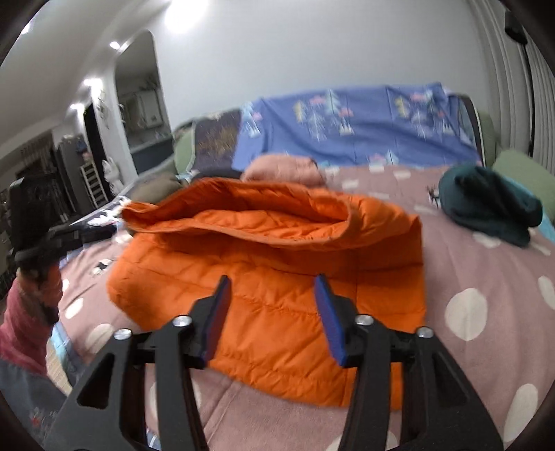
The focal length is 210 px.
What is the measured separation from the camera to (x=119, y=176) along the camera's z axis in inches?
107.94

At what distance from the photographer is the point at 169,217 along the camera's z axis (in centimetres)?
26.0

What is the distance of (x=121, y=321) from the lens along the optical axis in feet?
0.897

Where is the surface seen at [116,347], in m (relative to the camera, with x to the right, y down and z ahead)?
(-0.060, 0.045, 0.054)

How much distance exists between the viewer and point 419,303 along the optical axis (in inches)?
6.20

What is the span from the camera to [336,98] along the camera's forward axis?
3.354 ft

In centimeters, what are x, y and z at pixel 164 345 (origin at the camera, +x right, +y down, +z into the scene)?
(-4.0, 4.2, 6.1)

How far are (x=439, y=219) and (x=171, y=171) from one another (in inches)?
72.19

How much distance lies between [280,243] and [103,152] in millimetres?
3994

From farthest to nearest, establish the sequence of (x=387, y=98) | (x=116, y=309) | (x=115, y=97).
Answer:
(x=115, y=97) → (x=387, y=98) → (x=116, y=309)

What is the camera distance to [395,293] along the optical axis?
6.82 inches

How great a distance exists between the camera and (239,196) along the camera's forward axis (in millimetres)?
232

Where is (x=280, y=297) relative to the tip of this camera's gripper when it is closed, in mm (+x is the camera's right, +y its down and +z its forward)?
(4, 30, 68)

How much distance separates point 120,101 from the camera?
220.5 cm

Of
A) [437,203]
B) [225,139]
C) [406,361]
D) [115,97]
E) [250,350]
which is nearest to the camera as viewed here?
[406,361]

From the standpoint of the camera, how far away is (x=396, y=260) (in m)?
0.186

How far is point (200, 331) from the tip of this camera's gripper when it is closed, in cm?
6.3

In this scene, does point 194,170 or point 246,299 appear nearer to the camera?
point 246,299

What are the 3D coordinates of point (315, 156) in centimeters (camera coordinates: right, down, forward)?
(22.2, -38.9, 110.9)

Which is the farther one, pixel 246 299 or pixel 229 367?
pixel 246 299

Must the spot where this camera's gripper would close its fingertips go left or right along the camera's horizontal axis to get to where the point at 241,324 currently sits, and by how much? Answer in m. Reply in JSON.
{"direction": "left", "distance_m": 0.032}

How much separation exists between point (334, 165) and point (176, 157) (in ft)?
4.334

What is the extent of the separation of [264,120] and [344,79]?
57.1 cm

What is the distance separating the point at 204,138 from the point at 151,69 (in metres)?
2.510

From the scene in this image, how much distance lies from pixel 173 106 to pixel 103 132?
2025 millimetres

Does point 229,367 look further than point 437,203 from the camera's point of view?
No

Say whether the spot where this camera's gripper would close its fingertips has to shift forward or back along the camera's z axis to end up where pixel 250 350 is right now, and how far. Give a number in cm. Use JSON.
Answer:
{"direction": "forward", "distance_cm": 3.2}
